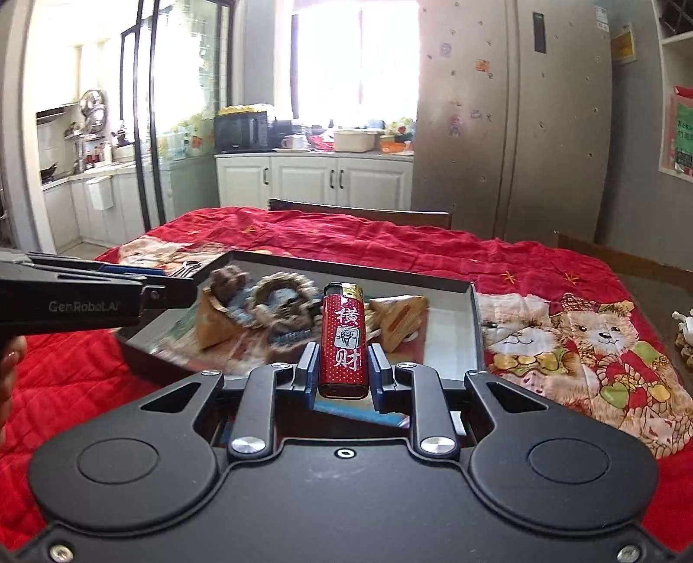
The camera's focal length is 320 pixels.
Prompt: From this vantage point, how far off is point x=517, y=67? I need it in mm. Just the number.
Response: 1002

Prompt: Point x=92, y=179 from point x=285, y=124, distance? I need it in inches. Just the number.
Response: 78.7

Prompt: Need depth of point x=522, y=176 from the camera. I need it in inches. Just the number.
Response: 46.9

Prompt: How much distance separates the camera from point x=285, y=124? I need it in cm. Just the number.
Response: 201.3

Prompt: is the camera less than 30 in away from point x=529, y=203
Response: Nope.

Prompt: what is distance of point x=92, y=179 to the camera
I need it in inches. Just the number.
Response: 89.0

